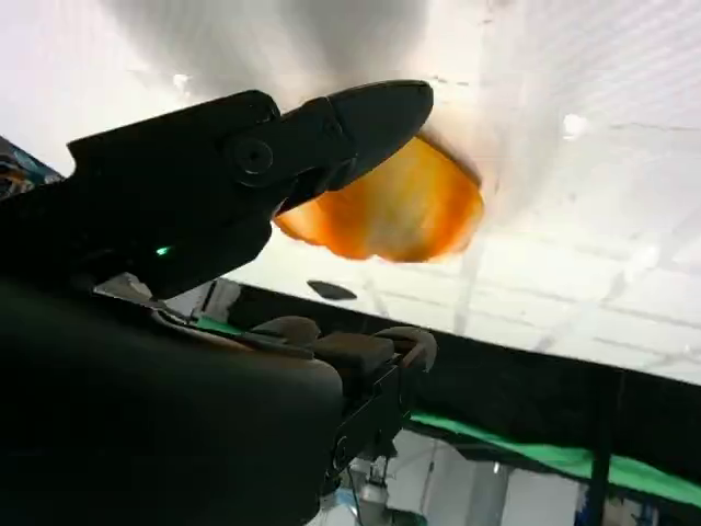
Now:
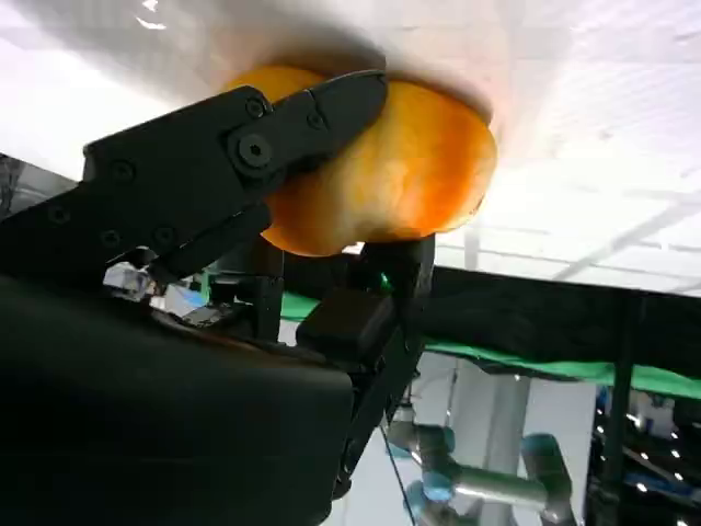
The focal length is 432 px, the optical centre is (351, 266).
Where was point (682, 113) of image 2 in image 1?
[622, 184]
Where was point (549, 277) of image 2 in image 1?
[530, 347]
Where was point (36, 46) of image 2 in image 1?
[153, 88]
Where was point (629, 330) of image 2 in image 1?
[606, 417]
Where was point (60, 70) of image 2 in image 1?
[160, 108]
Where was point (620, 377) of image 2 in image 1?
[597, 469]
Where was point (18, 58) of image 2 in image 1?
[131, 96]
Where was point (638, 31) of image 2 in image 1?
[586, 121]
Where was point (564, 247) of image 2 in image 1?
[543, 310]
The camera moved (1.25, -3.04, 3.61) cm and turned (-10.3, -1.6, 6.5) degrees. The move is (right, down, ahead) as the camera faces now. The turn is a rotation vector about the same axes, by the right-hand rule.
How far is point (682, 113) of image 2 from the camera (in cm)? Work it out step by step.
Match in image 1: (622, 184)
Lens distortion: small
Corrected for the turn = (622, 184) rotated by (10.3, 1.6, -6.5) degrees = (640, 63)
Parallax in y = 63 - 113 = -50 px
Pixels from centre = 63 - 266 = -203 px
Depth = (focal length · move down - pixels from centre · move ahead) / parallax = (432 · (-3.04) - (-203) · 3.61) / (-50) = (-1313.28 - (-732.83)) / (-50) = -580.45 / (-50) = 11.6 cm
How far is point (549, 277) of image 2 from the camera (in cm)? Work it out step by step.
Match in image 1: (530, 347)
Lens distortion: small
Corrected for the turn = (530, 347) rotated by (10.3, 1.6, -6.5) degrees = (545, 248)
Parallax in y = 248 - 277 = -29 px
Pixels from centre = 248 - 266 = -18 px
Depth = (focal length · move down - pixels from centre · move ahead) / parallax = (432 · (-3.04) - (-18) · 3.61) / (-29) = (-1313.28 - (-64.98)) / (-29) = -1248.3 / (-29) = 43.0 cm
